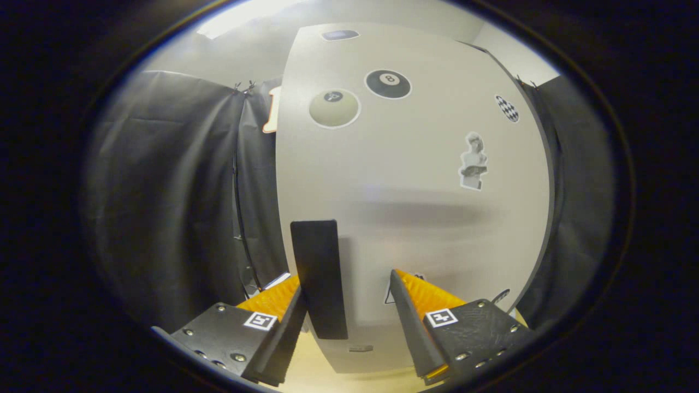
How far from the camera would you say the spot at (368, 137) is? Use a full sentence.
Relative to the camera, the spot at (368, 137) sits at a depth of 13.9 centimetres.
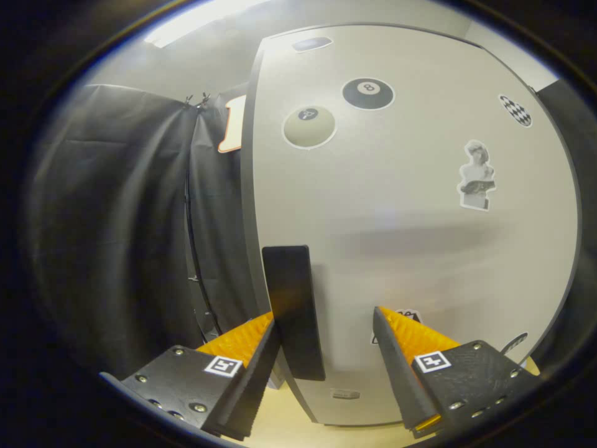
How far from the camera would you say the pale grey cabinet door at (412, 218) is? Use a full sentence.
Relative to the camera, the pale grey cabinet door at (412, 218) sits at a depth of 12.9 centimetres.
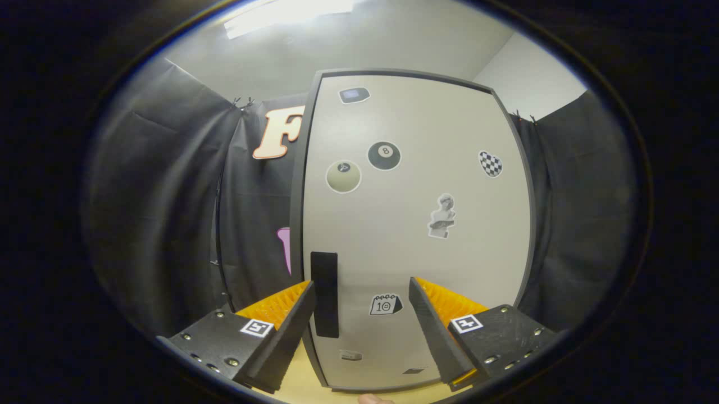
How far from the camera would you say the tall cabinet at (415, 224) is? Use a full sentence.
Relative to the camera, the tall cabinet at (415, 224) sits at a depth of 20.7 centimetres.
